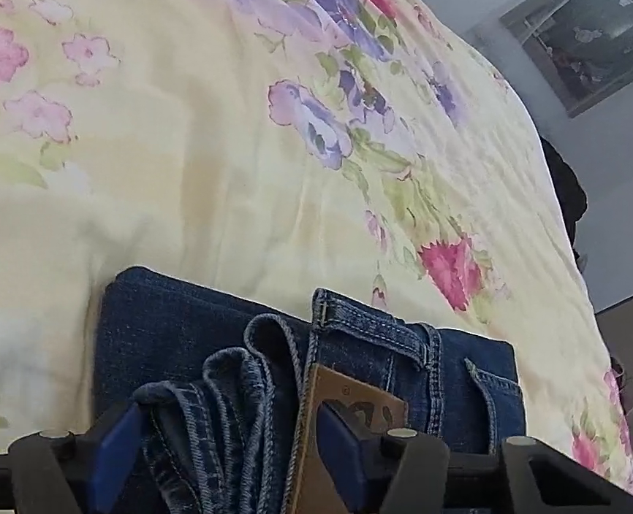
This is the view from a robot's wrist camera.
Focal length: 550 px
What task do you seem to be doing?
Folding a pair of jeans
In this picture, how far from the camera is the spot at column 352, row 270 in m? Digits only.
0.314
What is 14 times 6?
84
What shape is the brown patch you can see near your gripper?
The brown patch looks roughly rectangular.
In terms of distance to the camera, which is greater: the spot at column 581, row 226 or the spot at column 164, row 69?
spot at column 581, row 226
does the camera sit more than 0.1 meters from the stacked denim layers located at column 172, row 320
yes
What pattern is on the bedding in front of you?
Colourful flowers on pale yellow
